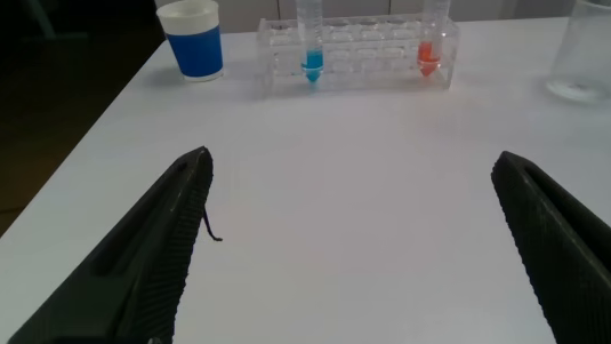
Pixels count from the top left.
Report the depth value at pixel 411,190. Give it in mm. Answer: Looks like 325 millimeters.
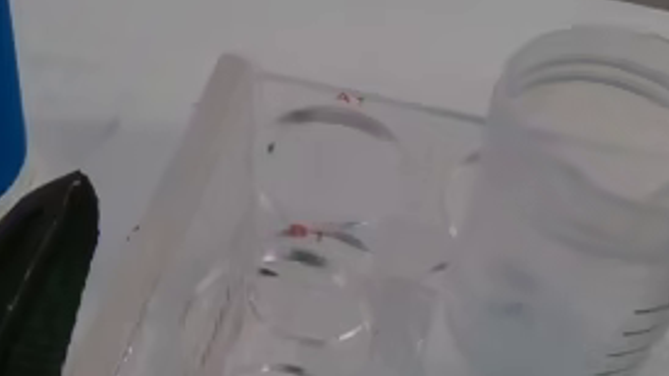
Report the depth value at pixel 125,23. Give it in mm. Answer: Looks like 283 millimeters.
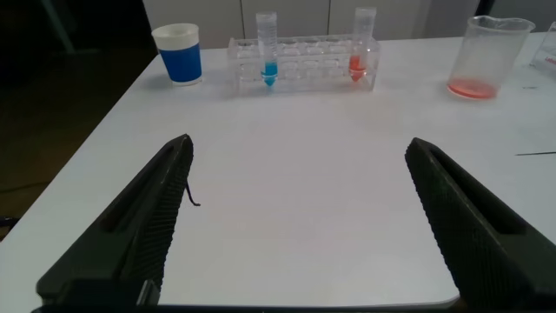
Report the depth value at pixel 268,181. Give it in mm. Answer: Looks like 317 millimeters.
